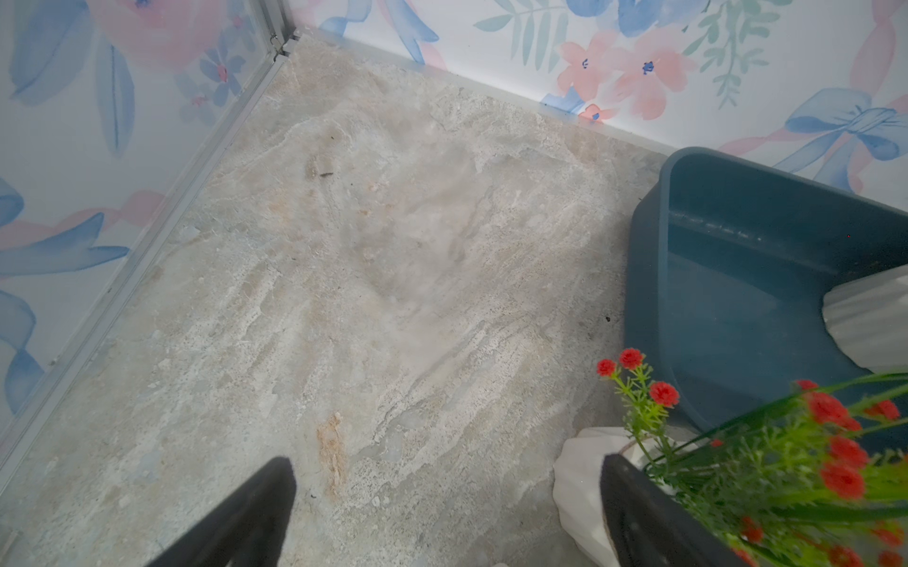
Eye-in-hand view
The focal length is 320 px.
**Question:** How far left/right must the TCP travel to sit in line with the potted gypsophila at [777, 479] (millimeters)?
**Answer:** right: 124 mm

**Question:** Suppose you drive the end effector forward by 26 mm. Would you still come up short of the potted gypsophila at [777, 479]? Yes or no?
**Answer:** no

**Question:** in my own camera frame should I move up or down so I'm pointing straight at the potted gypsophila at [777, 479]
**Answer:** down

